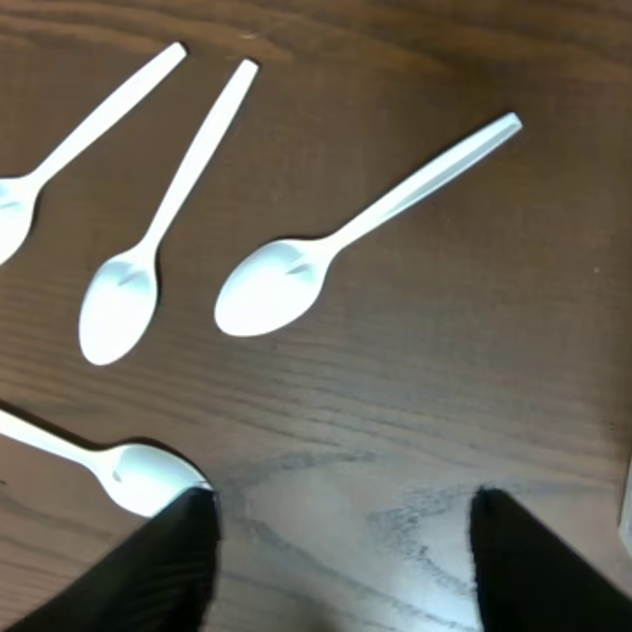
* **fingertip-to-pale plastic utensil @ <120, 299> distance:** 22.4 centimetres.
* **shift to point the fingers at the white handle @ <151, 72>:** Left 9.1 centimetres / up 5.7 centimetres.
* **the spoon @ <272, 287> left-right relation to gripper:** Left.
* **jaw tips to the spoon @ <272, 287> forward along the approach axis:** 18.2 centimetres.
* **depth at the white handle @ <151, 72>:** 27.6 centimetres.
